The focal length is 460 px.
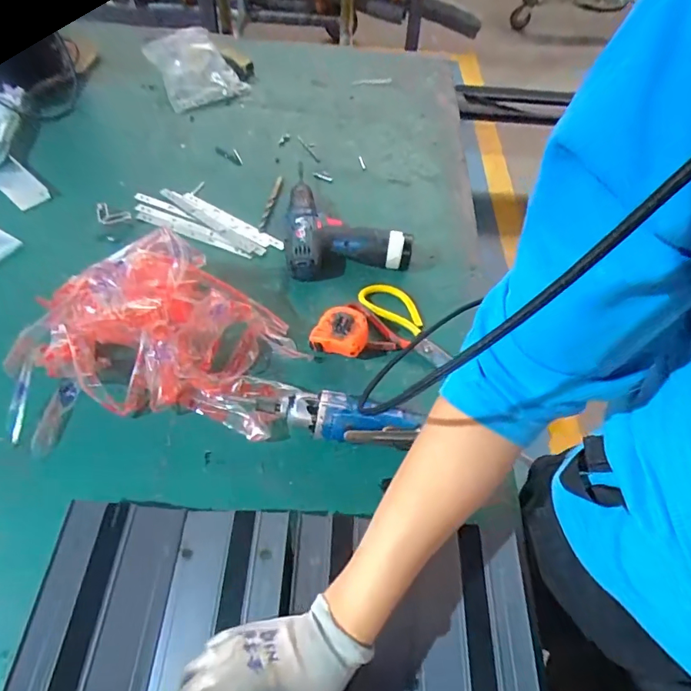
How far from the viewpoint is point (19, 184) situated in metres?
0.737

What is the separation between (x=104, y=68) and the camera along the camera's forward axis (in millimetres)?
850

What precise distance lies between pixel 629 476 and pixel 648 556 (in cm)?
5.9

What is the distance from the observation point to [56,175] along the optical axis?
748 mm

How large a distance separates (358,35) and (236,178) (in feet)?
6.948

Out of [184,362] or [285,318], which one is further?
[285,318]

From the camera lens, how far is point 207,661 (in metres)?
0.361

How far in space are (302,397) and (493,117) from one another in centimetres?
180.5

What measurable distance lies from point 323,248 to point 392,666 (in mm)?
500

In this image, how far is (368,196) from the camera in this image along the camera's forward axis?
0.788m

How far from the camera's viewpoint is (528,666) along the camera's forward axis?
1.352 ft

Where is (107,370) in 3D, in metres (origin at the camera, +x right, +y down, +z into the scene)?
(-0.293, 0.031, 0.568)

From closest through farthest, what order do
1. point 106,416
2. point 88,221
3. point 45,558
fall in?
point 45,558 < point 106,416 < point 88,221

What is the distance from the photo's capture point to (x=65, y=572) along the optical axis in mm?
441

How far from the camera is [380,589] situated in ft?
1.188

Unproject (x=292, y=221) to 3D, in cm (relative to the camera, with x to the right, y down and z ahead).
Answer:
(-7.8, -18.0, 67.2)

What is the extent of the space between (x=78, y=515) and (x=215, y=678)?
224 millimetres

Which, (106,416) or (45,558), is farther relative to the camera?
(106,416)

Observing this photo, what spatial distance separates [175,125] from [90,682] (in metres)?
0.827

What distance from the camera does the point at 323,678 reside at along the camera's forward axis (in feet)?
1.121

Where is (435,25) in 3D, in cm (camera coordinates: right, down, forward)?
(39.5, -141.0, 203.8)

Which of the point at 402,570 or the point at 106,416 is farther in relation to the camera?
the point at 106,416

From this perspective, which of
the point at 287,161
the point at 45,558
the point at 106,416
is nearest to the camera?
the point at 45,558
